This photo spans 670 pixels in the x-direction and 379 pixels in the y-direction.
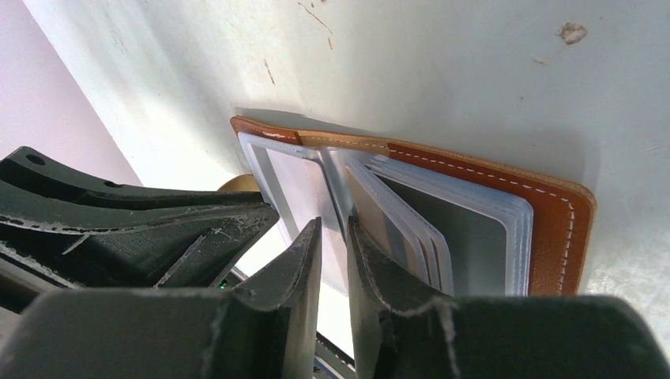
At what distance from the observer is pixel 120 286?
15.6cm

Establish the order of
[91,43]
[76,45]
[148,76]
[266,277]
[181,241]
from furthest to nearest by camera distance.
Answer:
[76,45] > [91,43] > [148,76] > [181,241] > [266,277]

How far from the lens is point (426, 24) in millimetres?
82

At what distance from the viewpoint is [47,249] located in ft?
0.44

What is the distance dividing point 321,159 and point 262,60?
47mm

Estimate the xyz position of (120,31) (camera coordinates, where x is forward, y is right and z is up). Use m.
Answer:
(0.233, -0.151, 0.109)

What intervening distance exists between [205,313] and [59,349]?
0.041 feet

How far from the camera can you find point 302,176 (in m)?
0.15

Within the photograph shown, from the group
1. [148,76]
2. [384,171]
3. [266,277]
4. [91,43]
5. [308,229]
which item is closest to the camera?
[266,277]

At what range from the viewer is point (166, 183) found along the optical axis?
0.41 m

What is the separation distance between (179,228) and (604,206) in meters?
0.16

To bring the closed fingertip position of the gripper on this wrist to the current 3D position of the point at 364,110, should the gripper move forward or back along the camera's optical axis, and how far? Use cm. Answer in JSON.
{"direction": "back", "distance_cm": 3.7}

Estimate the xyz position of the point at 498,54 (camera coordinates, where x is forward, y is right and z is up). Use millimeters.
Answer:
(74, 35, 30)

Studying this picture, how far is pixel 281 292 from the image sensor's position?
0.07 metres

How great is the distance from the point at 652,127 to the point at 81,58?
467mm

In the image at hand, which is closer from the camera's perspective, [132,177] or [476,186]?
[476,186]

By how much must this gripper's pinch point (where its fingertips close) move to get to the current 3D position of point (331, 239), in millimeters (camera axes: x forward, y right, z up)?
(17, -2, -8)

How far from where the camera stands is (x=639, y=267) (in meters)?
0.08

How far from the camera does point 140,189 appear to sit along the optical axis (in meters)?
0.18

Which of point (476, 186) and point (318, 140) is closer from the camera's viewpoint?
point (476, 186)

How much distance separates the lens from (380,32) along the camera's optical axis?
92mm

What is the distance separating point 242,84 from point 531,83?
124mm

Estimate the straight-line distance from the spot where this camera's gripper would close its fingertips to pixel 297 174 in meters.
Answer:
0.03

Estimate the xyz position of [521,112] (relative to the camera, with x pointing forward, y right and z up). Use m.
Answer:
(0.078, 0.042, 0.018)

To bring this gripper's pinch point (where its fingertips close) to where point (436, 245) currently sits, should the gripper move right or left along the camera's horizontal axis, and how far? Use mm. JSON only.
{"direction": "right", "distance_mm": 31}

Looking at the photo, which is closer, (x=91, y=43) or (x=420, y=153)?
(x=420, y=153)
